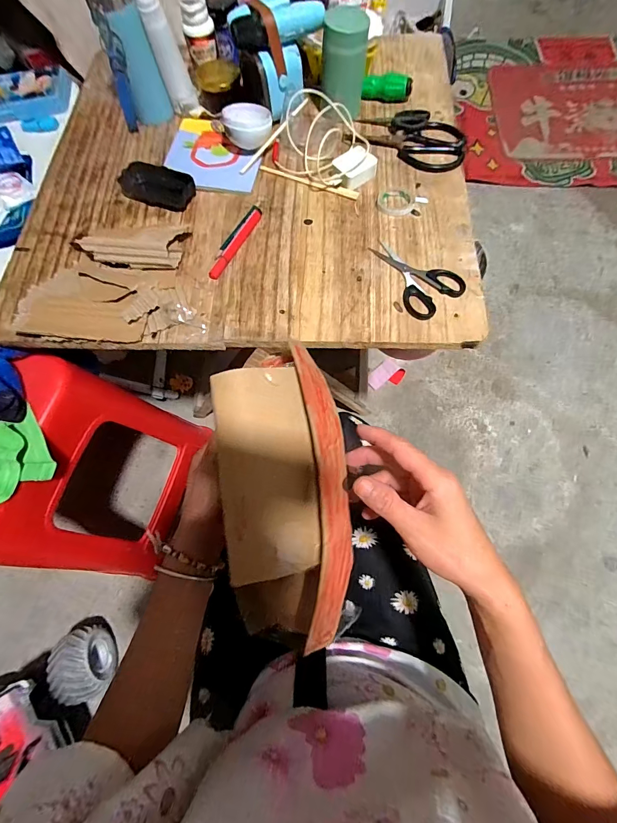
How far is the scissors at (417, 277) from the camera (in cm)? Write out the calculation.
Opposite edges: (382, 243), (428, 320)
Actual size across the view: about 11.4 cm
Size in the image = sqrt((428 - 382)^2 + (320 - 243)^2) = 90 px
Focal length: about 360 px
Distance = focal length * actual size / size in the image = 360 * 11.4 / 90 = 45.6 cm
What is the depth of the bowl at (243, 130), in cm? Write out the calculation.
Opposite edges: (220, 120), (272, 120)
Actual size across the view: about 7.8 cm
Size in the image = 272 - 220 = 52 px
Distance = focal length * actual size / size in the image = 360 * 7.8 / 52 = 54.0 cm
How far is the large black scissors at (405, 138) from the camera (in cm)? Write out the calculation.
Opposite edges: (358, 119), (452, 170)
Actual size across the view: about 16.2 cm
Size in the image = sqrt((452 - 358)^2 + (170 - 119)^2) = 107 px
Distance = focal length * actual size / size in the image = 360 * 16.2 / 107 = 54.5 cm
